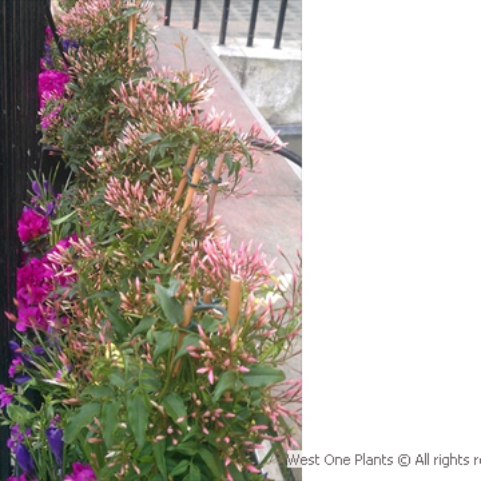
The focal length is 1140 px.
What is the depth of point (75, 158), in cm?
219.0
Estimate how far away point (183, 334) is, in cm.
139.9
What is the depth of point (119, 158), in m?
1.900
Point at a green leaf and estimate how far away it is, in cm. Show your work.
Pixel: (138, 417)
Edges: (136, 392), (139, 446)
Apparent span = sqrt((139 - 136)**2 + (446 - 392)**2) = 54 px
Actual span ~ 6.7 cm
Distance = focal length * actual span / apparent span = 1140 * 6.7 / 54 = 141.4 cm
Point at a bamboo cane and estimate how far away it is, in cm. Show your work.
Pixel: (185, 214)
Edges: (171, 261), (198, 165)
Apparent span = sqrt((198 - 171)**2 + (261 - 165)**2) = 100 px
Actual span ~ 14.4 cm
Distance = focal length * actual span / apparent span = 1140 * 14.4 / 100 = 164.2 cm
